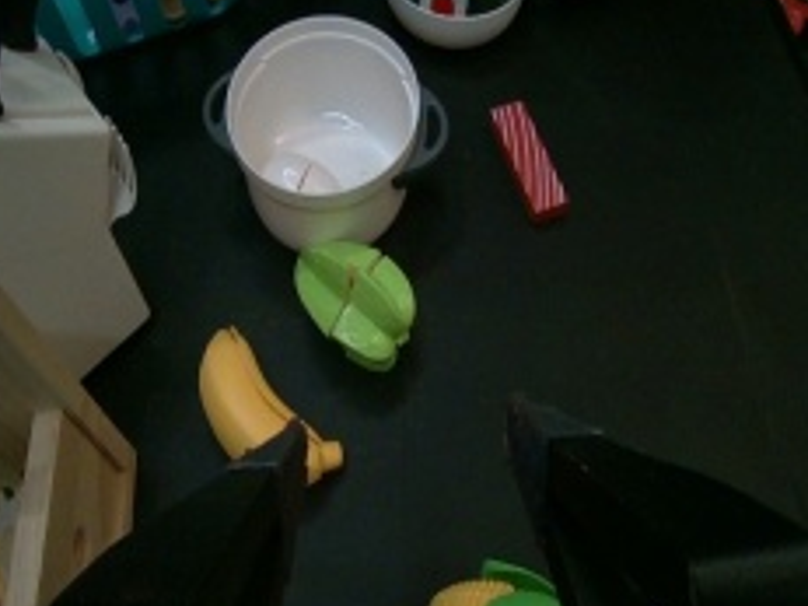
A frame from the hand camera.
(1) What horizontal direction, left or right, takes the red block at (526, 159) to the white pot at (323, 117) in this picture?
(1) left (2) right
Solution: (1)
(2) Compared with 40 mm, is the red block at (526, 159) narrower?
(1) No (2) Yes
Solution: (2)
